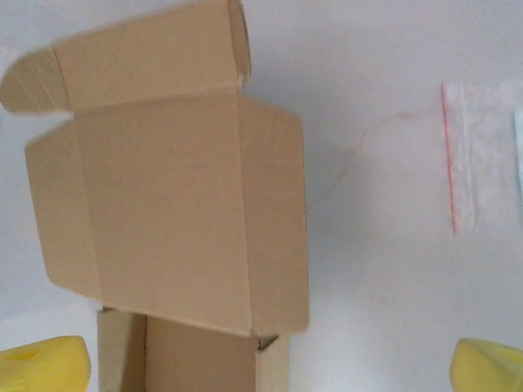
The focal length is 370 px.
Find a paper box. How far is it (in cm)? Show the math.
Location: (168, 191)
Edge pixels: (126, 23), (209, 328)
Size in the image = √((209 - 126)² + (328 - 23)²) = 316 px
Real size ≈ 20.1 cm
Depth = focal length · real size / size in the image = 370 · 20.1 / 316 = 23.5 cm
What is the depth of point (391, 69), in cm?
23.6
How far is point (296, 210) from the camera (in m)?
0.197
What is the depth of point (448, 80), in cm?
22.2
